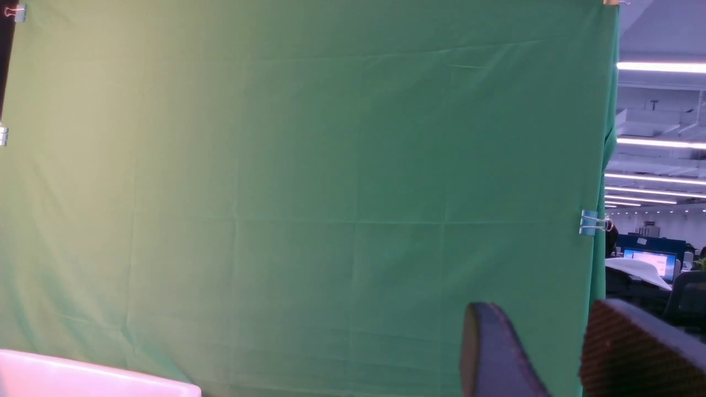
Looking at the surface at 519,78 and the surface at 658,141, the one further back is the surface at 658,141.
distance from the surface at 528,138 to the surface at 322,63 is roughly 31.6 cm
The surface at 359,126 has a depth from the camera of 73.1 cm.
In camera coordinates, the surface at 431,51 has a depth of 71.4 cm.
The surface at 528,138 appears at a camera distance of 68.4 cm.
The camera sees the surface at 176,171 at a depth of 79.4 cm.
